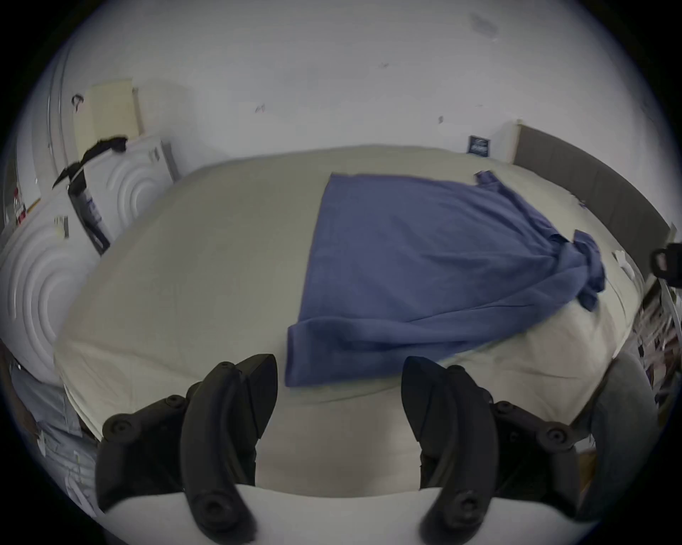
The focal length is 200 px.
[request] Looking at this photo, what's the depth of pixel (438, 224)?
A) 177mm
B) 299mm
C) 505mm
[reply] B
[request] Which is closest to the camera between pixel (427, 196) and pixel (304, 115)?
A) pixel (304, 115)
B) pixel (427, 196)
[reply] B
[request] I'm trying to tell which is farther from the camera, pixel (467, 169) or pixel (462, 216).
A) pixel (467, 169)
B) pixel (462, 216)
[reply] A
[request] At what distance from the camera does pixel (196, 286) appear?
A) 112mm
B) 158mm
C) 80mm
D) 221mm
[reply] D
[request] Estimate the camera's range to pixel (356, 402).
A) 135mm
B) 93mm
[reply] A
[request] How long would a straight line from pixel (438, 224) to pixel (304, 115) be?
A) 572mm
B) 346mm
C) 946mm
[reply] C
